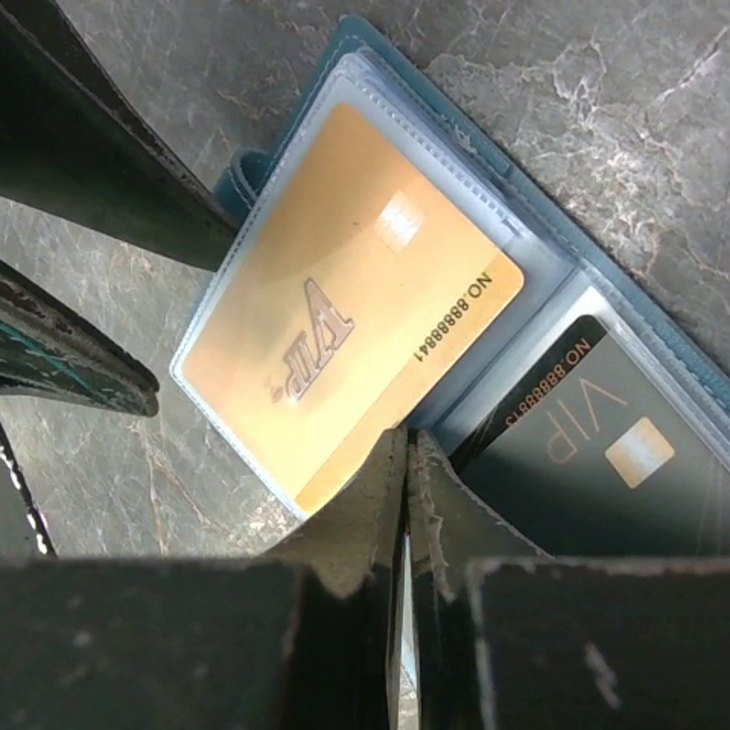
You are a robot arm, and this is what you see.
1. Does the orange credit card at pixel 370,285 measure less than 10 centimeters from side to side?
Yes
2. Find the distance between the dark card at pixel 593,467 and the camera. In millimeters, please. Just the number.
122
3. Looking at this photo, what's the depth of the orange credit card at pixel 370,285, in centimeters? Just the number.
14
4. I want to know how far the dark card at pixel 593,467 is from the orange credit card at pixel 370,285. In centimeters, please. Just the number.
6
